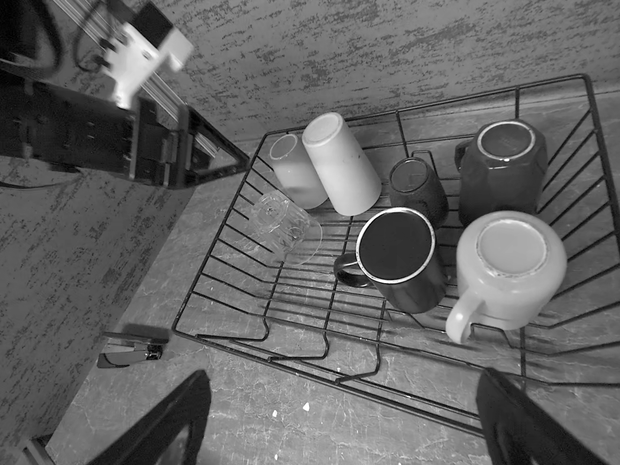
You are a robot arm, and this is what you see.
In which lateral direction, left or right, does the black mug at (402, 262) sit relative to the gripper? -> right
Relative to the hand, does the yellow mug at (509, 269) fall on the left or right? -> right
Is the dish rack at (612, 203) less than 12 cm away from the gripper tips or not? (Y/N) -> N
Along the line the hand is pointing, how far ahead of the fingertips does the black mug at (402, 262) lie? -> 16 cm
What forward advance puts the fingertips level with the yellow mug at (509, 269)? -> 12 cm
